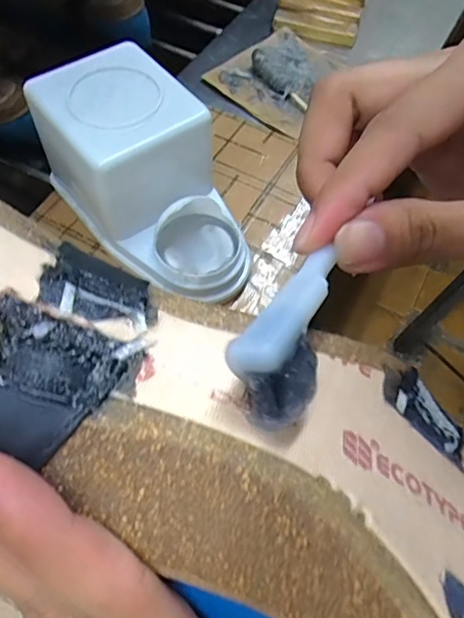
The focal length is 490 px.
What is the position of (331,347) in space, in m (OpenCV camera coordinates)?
(0.030, 0.012, 0.148)

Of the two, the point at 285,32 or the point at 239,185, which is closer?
the point at 239,185

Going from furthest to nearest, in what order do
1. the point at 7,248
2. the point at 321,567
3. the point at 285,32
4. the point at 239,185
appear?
1. the point at 285,32
2. the point at 239,185
3. the point at 7,248
4. the point at 321,567

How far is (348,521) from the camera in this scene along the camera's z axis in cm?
10.8

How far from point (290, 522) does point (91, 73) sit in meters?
0.346

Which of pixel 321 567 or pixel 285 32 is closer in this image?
pixel 321 567

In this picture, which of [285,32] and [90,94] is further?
[285,32]

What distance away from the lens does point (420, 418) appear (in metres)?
0.150

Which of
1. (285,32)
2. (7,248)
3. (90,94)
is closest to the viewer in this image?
(7,248)

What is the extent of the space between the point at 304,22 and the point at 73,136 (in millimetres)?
391

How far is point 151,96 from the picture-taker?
1.129 ft

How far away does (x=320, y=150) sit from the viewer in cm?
16.1

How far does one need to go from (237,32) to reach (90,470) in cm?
59.7

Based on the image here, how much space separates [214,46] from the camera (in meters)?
0.569

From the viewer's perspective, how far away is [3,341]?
110 millimetres

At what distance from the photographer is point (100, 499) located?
0.360ft

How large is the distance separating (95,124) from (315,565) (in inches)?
12.04

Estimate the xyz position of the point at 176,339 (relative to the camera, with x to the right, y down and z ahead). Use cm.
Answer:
(-1.5, 0.8, 13.3)

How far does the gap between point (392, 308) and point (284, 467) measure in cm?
127.9

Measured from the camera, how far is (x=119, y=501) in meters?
0.110

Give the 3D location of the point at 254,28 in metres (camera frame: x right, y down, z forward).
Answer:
(0.027, -0.334, 0.578)

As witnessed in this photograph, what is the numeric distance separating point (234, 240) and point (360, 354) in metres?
0.240

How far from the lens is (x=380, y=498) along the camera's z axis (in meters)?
0.117
